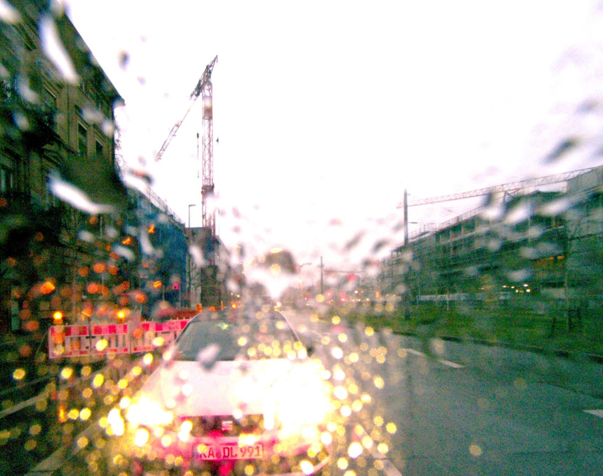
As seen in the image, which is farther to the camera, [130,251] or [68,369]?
[130,251]

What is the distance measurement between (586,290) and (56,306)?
6696cm

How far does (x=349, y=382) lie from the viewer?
721cm

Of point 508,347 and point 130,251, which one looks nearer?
point 508,347

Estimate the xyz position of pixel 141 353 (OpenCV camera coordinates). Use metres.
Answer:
(-4.82, 3.43, 10.22)

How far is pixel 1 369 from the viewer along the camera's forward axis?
8.20 meters

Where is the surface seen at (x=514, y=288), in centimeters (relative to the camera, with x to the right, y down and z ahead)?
(3897, 1005, 7395)

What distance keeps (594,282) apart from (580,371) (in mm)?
60149

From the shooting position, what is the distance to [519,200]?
244ft

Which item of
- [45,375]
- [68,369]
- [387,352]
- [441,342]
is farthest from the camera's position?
[441,342]

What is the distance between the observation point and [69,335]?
30.5 feet

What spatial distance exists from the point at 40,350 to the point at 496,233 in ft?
271

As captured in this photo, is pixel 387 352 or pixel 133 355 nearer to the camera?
pixel 133 355

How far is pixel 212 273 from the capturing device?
1381 inches

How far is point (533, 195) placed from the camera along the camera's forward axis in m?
71.4

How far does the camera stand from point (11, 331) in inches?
521

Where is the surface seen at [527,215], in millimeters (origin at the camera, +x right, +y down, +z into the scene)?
(38544, -3060, 71708)

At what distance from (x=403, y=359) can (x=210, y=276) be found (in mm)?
27921

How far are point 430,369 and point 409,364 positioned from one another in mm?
840

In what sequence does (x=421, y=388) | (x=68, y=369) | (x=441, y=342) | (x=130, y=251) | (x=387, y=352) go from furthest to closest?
(x=130, y=251)
(x=441, y=342)
(x=387, y=352)
(x=68, y=369)
(x=421, y=388)

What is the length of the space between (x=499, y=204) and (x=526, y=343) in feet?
242

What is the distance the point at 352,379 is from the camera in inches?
289

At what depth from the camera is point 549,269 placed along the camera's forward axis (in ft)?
228
